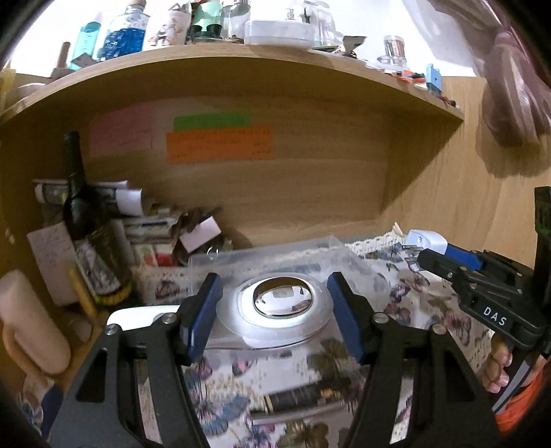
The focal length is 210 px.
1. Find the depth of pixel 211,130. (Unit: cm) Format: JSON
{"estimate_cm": 35.2}
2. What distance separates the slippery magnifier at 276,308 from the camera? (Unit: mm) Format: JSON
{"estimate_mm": 96}
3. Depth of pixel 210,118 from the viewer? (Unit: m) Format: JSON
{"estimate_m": 0.342}
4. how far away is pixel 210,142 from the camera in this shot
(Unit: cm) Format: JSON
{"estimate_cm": 36.2}
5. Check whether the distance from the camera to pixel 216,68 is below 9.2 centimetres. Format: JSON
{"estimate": false}
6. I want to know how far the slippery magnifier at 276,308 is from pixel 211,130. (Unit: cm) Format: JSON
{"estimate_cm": 35.2}
